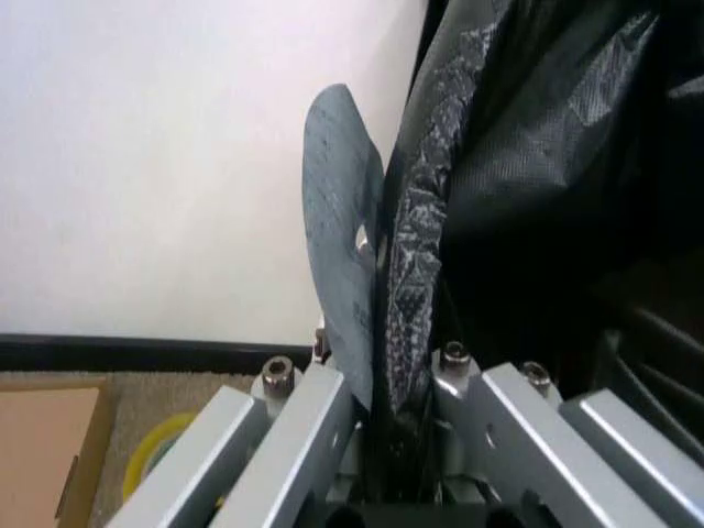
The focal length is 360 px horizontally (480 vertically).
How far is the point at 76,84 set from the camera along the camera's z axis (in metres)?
0.317

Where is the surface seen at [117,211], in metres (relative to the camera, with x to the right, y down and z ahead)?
(-0.254, -0.047, 0.387)

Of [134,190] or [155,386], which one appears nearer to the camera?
[134,190]

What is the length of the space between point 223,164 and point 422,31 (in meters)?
0.227

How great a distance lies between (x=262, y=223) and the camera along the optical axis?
0.423 m

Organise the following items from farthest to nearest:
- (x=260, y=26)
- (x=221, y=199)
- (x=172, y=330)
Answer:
(x=172, y=330) → (x=221, y=199) → (x=260, y=26)

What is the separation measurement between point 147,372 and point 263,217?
0.905 feet

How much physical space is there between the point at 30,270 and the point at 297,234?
311 mm

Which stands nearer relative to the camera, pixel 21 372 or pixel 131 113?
pixel 131 113

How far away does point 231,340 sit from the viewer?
1.732 ft

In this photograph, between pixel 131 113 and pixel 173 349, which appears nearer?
pixel 131 113

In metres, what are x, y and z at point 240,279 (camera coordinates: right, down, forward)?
(-0.142, 0.011, 0.465)

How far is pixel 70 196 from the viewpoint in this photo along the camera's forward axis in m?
0.371

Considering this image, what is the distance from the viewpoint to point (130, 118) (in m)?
0.339

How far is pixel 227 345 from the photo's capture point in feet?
1.737

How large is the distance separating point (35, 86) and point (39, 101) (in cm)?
1.1

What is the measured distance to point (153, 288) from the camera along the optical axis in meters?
0.449

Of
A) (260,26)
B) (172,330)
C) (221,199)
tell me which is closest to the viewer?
(260,26)

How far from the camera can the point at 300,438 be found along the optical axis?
0.231 ft

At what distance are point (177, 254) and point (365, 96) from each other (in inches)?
10.31

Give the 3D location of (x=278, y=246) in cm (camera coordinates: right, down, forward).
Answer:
(-8.8, -2.1, 44.6)

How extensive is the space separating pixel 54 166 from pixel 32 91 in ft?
0.186

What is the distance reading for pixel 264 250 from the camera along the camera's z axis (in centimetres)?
44.5
